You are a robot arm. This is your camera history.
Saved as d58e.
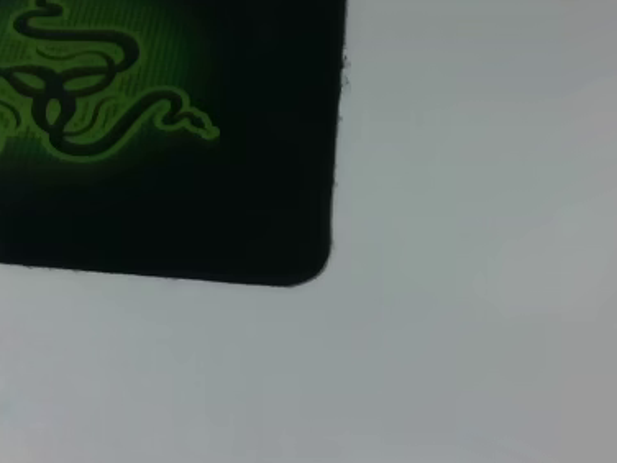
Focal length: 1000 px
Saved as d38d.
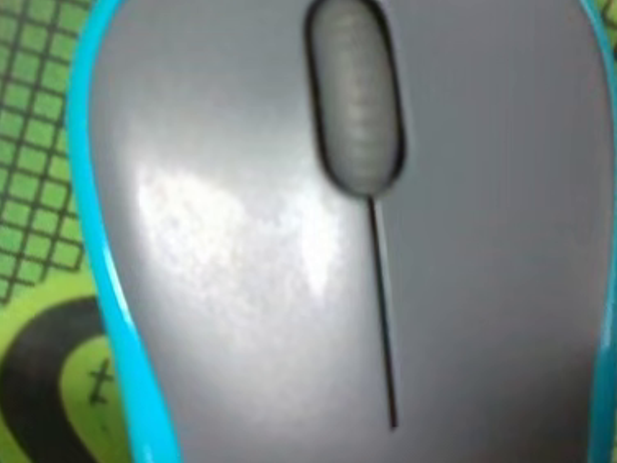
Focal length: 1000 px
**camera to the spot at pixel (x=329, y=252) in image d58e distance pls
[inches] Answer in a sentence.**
In camera coordinates, the spot at pixel (x=329, y=252) in image d58e has a depth of 17.4 inches.

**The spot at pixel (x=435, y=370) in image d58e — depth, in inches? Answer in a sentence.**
Looking through the camera, the spot at pixel (x=435, y=370) in image d58e is about 16.1 inches away.

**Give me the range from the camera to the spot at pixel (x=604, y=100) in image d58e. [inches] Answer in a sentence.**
The scene depth at the spot at pixel (x=604, y=100) in image d58e is 19.7 inches.

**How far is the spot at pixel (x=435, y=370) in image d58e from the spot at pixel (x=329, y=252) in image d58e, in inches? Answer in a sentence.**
The spot at pixel (x=435, y=370) in image d58e and the spot at pixel (x=329, y=252) in image d58e are 2.8 inches apart.

